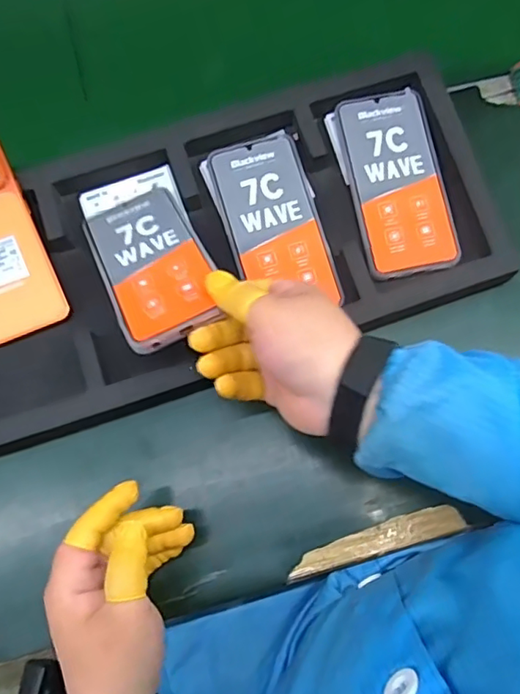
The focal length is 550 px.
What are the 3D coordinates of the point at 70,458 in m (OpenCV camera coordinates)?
(-0.154, 0.092, 0.457)

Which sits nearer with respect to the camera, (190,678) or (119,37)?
(190,678)

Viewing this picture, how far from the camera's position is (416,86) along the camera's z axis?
1.637 feet

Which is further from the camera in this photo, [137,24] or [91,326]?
[137,24]

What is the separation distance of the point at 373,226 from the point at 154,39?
96.1 centimetres

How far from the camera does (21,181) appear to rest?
0.496 metres

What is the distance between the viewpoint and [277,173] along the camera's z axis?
490 mm

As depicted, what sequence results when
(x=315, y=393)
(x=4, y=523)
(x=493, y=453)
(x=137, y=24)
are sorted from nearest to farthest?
(x=493, y=453) < (x=315, y=393) < (x=4, y=523) < (x=137, y=24)

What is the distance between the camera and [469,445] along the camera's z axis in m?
0.303

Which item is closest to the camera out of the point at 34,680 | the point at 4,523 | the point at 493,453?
the point at 493,453

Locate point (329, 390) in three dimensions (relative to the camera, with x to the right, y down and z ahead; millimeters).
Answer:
(43, 27, 334)

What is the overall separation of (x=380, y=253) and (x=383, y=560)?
10.17 inches

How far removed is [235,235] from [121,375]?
0.152 meters

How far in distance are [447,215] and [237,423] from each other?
0.832ft

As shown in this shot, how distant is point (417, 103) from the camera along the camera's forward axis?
0.496 metres

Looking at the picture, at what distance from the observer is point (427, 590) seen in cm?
30.8

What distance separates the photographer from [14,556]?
0.437 meters

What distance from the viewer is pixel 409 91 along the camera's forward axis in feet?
1.640

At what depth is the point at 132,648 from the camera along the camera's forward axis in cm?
32.8

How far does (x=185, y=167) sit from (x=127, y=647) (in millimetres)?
377

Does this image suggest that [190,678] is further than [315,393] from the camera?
Yes

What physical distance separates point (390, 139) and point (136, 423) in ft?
1.082

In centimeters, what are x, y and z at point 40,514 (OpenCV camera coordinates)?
(-17.6, 13.6, 44.7)
